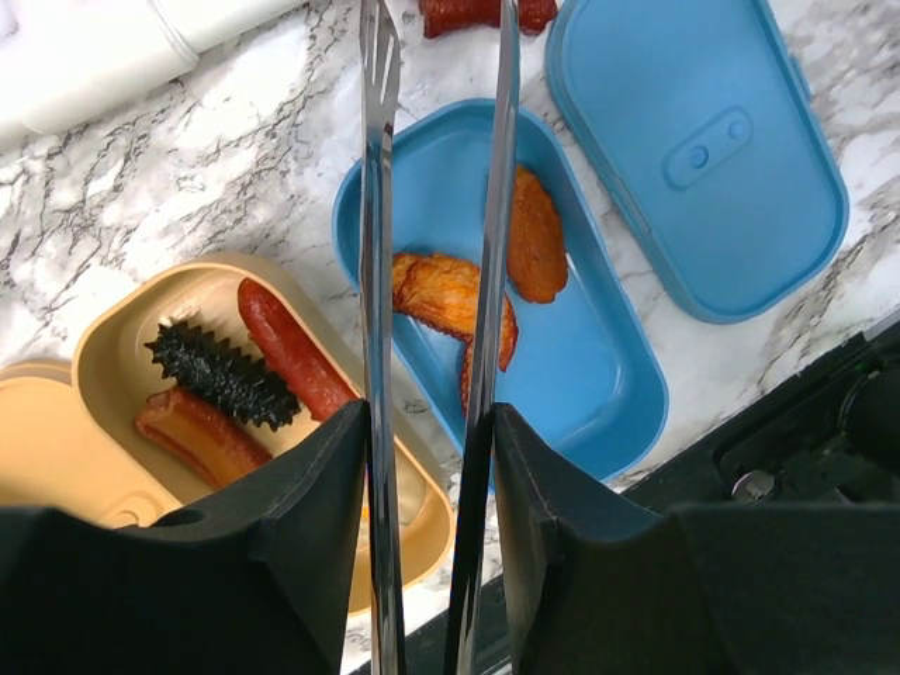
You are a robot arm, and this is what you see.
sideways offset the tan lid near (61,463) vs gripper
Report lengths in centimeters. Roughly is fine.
19 centimeters left, more or less.

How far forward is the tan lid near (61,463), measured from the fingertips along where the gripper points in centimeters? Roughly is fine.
Close to 5 centimeters.

